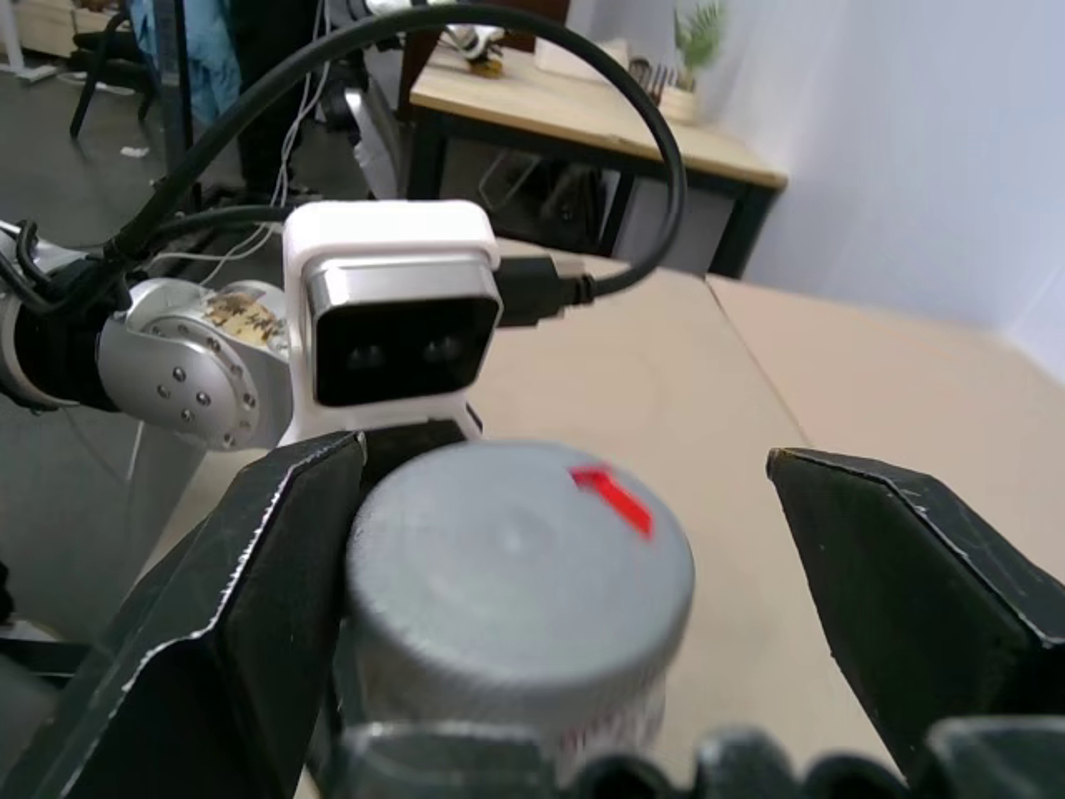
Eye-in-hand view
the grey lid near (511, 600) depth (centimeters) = 8.4
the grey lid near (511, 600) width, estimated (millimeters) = 46
